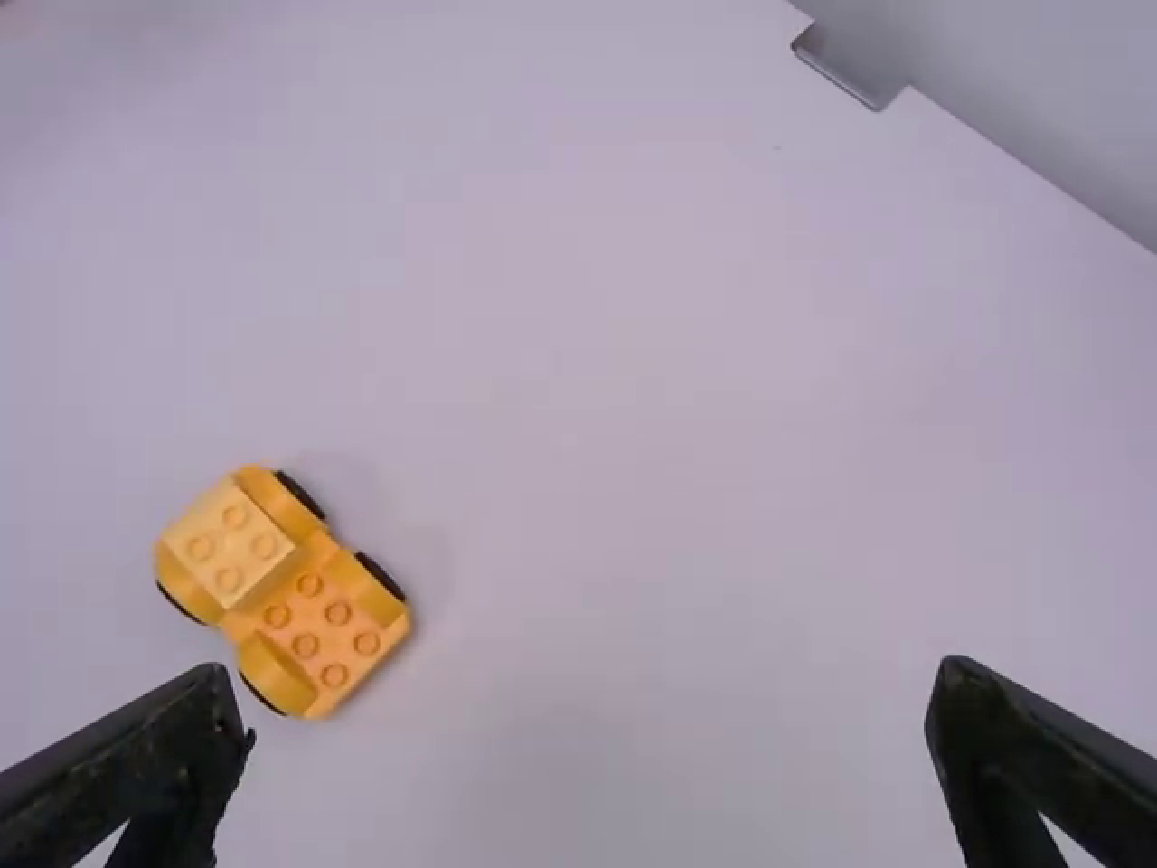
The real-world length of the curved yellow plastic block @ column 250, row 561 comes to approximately 3.5 in.
